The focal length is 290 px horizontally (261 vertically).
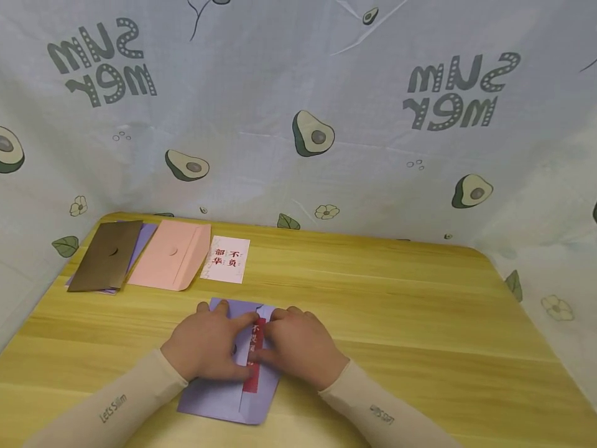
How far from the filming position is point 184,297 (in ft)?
1.841

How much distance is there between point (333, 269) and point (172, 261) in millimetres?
369

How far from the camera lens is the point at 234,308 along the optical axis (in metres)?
0.562

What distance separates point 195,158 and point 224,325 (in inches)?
14.81

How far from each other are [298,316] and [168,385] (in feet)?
0.721

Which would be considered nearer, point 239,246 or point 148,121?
point 148,121

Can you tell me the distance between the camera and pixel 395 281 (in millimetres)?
703

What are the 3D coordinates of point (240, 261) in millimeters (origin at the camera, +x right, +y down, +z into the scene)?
(-135, 98, 660)

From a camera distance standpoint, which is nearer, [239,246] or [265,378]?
[265,378]

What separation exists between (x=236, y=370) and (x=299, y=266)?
302 mm

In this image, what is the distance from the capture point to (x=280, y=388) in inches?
18.63

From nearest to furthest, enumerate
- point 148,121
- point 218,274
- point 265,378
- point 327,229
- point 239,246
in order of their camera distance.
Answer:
1. point 265,378
2. point 148,121
3. point 218,274
4. point 239,246
5. point 327,229

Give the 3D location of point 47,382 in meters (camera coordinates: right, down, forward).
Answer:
(-0.400, 0.284, 0.407)

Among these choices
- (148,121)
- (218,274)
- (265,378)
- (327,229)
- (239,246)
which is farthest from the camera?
(327,229)

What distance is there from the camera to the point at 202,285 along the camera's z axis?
23.28 inches

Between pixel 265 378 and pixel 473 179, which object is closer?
pixel 265 378

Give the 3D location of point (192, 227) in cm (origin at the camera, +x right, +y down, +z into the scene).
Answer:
(-26.8, 0.9, 70.0)

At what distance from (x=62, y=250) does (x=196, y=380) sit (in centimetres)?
41.0

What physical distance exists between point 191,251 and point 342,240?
382mm

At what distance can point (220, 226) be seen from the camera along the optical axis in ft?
2.401

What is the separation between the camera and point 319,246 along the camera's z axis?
29.09 inches

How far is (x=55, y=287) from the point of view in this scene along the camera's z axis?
0.514 meters

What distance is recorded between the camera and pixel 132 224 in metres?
0.669
